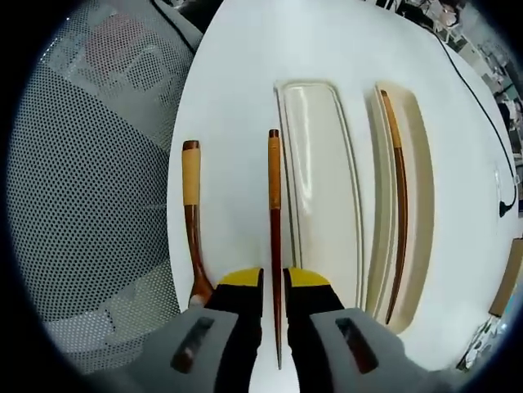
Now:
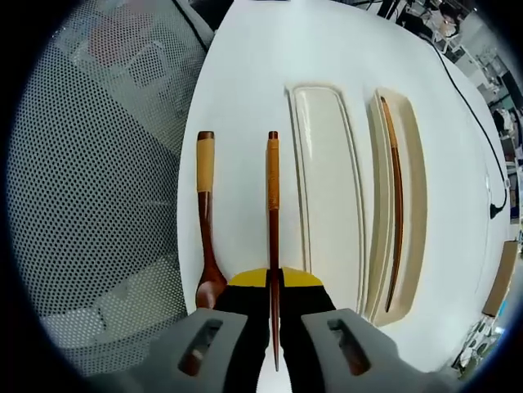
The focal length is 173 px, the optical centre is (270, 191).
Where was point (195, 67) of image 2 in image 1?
[186, 70]
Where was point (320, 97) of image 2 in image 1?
[313, 93]
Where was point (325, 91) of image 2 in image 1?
[319, 86]
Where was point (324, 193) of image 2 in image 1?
[318, 197]
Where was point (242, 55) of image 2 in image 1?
[231, 54]
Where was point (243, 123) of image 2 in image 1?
[231, 125]
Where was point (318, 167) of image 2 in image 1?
[311, 169]
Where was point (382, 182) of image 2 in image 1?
[384, 183]
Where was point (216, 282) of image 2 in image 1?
[206, 293]
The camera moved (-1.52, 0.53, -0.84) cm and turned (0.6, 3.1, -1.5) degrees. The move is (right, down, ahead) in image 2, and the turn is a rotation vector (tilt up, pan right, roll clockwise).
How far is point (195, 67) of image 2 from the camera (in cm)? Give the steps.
Same point in image 1: (186, 70)
Lens distortion: too large to triangulate
Depth by eye ≈ 17.2 cm
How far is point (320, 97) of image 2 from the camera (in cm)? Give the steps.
Same point in image 1: (313, 93)
Lens distortion: too large to triangulate
Depth by eye ≈ 15.1 cm
